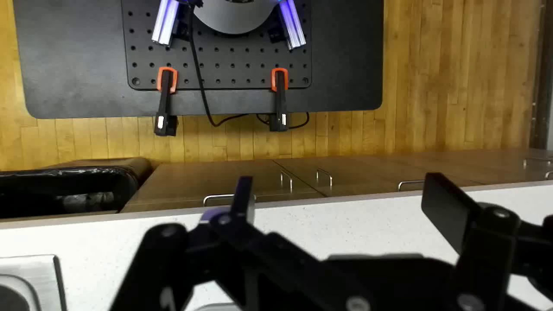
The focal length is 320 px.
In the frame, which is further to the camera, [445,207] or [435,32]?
[435,32]

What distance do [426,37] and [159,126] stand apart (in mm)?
1464

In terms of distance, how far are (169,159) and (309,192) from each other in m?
0.798

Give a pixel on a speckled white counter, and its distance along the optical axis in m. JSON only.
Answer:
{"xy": [336, 228], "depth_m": 0.567}

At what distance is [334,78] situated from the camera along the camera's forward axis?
0.589m

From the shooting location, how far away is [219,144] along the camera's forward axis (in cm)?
137.1

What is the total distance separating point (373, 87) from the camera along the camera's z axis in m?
0.612

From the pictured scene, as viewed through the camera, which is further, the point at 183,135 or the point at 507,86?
the point at 507,86

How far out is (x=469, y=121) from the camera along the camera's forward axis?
164.7 centimetres

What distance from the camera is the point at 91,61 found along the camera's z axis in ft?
1.619

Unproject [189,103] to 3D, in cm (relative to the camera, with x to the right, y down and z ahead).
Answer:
(-15.2, -8.2, 53.2)

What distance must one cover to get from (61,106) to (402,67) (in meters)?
1.430

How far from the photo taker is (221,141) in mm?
1372

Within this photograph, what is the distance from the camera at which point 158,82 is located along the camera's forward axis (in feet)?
1.681

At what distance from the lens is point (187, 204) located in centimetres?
66.5

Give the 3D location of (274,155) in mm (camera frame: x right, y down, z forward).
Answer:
(-22, 18, 1434)

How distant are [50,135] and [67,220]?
3.110 feet

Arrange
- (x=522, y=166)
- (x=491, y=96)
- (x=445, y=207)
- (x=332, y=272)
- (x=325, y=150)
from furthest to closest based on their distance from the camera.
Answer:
(x=491, y=96) → (x=325, y=150) → (x=522, y=166) → (x=445, y=207) → (x=332, y=272)
